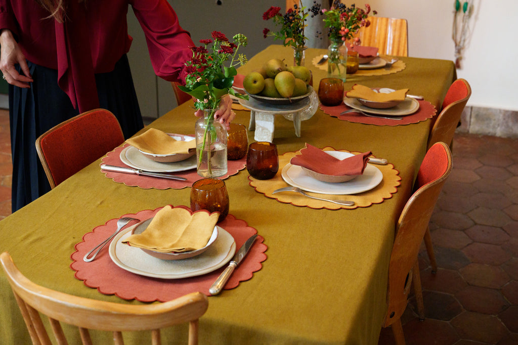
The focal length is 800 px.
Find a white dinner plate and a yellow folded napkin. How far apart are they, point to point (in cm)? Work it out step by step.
White dinner plate: at (172, 266), depth ~ 160.2 cm
Yellow folded napkin: at (175, 231), depth ~ 170.1 cm
Gap across the image ~ 6.5 cm
Depth gap = 170.1 - 160.2 = 9.9 cm
Distance = sqrt(gap across the image**2 + depth gap**2) = sqrt(6.5**2 + 9.9**2) = 11.8 cm
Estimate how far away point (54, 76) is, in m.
2.533
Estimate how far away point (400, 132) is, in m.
2.370
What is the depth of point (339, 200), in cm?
188.7
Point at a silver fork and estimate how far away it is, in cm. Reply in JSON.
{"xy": [311, 197], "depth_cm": 190.7}
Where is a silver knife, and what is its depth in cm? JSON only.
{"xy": [139, 172], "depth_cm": 204.8}
